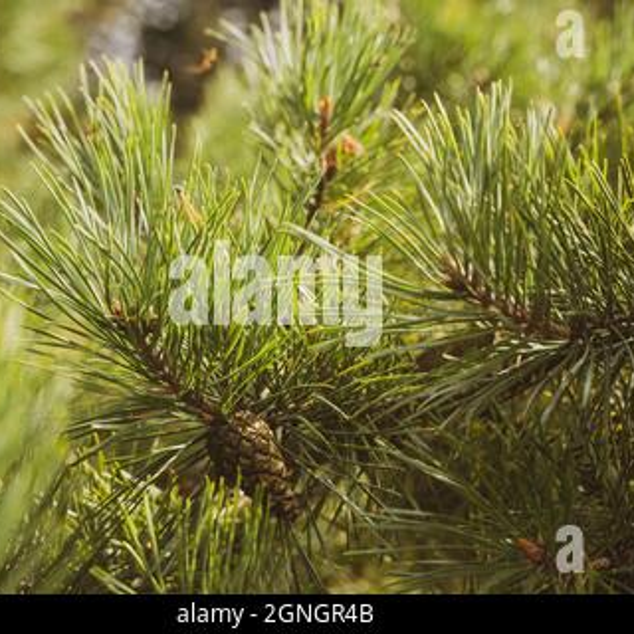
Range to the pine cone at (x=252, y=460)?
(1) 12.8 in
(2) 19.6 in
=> (2) 19.6 in
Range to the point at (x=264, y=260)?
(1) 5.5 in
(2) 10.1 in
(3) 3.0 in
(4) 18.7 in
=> (4) 18.7 in
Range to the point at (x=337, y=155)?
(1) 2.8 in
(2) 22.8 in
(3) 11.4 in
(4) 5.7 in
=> (2) 22.8 in
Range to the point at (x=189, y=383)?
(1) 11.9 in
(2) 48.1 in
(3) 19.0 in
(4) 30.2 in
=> (3) 19.0 in
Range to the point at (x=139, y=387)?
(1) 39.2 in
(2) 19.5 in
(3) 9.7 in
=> (2) 19.5 in
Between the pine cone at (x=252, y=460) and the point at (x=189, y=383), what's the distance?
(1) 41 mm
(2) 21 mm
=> (1) 41 mm
